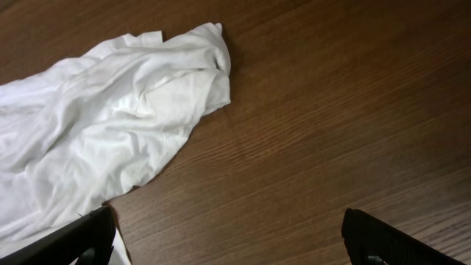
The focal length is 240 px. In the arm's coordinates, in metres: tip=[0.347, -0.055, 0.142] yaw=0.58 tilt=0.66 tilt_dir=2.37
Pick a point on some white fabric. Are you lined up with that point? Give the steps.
White fabric: at (100, 116)
Spot straight below the gripper: (258, 197)
Gap right in the image ≈ -0.196 m
Gap up in the image ≈ 0.094 m
Image right, in the arm's axes = (cos(yaw), sin(yaw)) = (cos(0.58), sin(0.58)) = (0.836, 0.548)
Image up, in the arm's axes = (-sin(yaw), cos(yaw)) = (-0.548, 0.836)
Move = gap right × image right + gap up × image up = -0.196 × (0.836, 0.548) + 0.094 × (-0.548, 0.836) = (-0.215, -0.029) m
Goal = tip + move = (0.347, -0.055) + (-0.215, -0.029) = (0.132, -0.084) m
Distance to move = √((-0.215)² + (-0.029)²) = 0.217 m
Lined up (within 0.02 m)? 0.217 ≥ 0.02, so no
